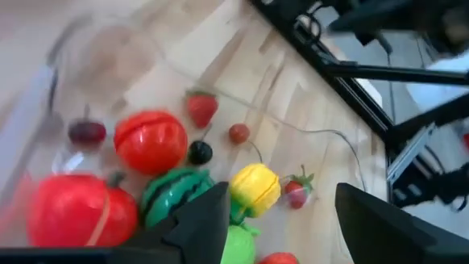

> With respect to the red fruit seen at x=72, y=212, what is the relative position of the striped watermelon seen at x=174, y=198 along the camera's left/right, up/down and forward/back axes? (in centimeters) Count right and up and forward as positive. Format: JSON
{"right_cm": 4.5, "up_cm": 0.1, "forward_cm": 3.7}
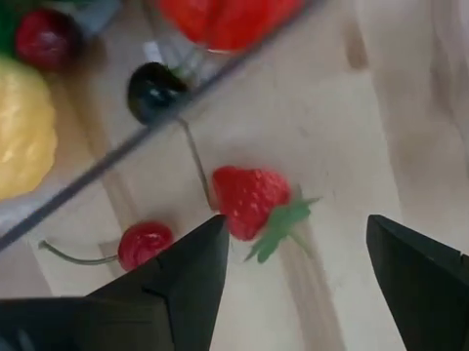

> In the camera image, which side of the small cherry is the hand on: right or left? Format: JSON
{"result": "right"}
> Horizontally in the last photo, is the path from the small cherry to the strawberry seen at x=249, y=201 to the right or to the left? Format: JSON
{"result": "right"}
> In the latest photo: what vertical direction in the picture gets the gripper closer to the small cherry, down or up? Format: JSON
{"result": "down"}
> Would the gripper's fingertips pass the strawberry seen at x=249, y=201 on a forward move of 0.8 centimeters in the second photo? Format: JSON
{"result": false}
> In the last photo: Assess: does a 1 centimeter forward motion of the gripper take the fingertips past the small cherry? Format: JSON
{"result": false}
